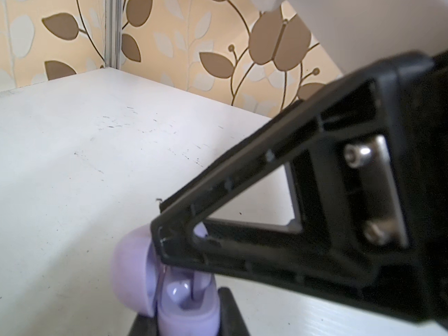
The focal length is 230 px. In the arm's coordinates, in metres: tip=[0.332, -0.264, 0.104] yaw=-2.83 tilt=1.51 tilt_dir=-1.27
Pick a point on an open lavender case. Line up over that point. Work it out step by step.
Open lavender case: pixel (135, 277)
Spot straight below the gripper: (188, 301)
Offset right in the picture ≈ -0.020 m
Offset up in the picture ≈ -0.008 m, after correcting for the viewing angle (in raw pixels, the point is above the landing spot)
Picture right, in the arm's axes = (cos(yaw), sin(yaw)) = (cos(-2.83), sin(-2.83)) = (-0.952, -0.307)
Picture up, in the arm's axes = (-sin(yaw), cos(yaw)) = (0.307, -0.952)
Move = offset right × picture right + offset up × picture up = -0.020 × (-0.952, -0.307) + (-0.008) × (0.307, -0.952) = (0.017, 0.014) m
New position = tip + move = (0.332, -0.264) + (0.017, 0.014) = (0.349, -0.250) m
Distance to move = √(0.017² + 0.014²) = 0.022 m
Lined up already (within 0.02 m)? 0.022 ≥ 0.02, so no
